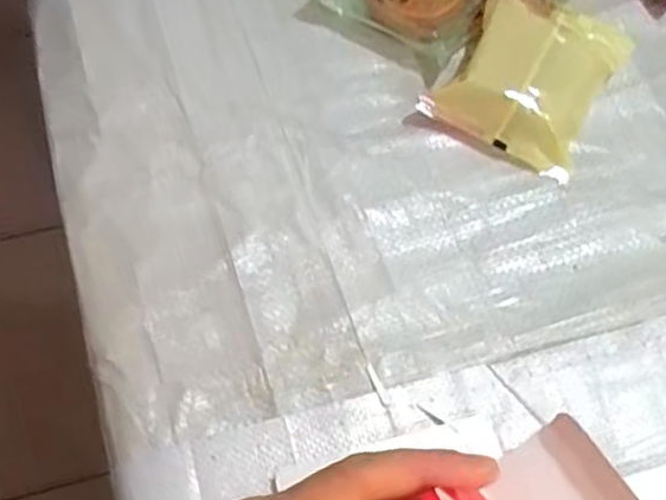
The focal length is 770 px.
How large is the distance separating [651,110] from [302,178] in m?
0.251

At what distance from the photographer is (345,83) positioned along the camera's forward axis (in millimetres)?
562

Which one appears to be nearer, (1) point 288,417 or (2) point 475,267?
(1) point 288,417

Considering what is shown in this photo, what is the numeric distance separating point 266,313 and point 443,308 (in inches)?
4.40

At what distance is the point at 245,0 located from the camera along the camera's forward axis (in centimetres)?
61.0

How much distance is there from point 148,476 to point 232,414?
5.9 cm

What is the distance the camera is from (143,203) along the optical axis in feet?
1.675

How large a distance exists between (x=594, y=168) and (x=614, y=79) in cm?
7.6

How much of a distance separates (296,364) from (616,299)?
7.94 inches

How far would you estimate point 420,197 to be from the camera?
0.517 meters

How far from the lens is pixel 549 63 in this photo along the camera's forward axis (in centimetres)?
52.4

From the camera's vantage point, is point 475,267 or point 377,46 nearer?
point 475,267

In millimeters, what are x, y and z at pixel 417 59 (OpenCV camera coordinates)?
(61, -138, 564)

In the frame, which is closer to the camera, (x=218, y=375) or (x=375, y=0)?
(x=218, y=375)

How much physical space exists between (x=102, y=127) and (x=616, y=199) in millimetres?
350

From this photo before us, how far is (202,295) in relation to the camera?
481 mm

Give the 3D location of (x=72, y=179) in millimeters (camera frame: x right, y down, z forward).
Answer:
(-175, -47, 514)

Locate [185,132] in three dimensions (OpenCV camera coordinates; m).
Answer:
(-0.101, -0.080, 0.525)

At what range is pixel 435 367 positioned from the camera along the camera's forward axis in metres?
0.465

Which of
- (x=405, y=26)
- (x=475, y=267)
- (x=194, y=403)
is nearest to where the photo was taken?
(x=194, y=403)

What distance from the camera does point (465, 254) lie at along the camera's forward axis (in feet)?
1.648

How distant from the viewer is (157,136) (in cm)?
52.5

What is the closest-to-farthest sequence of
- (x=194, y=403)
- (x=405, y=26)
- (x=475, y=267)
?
1. (x=194, y=403)
2. (x=475, y=267)
3. (x=405, y=26)
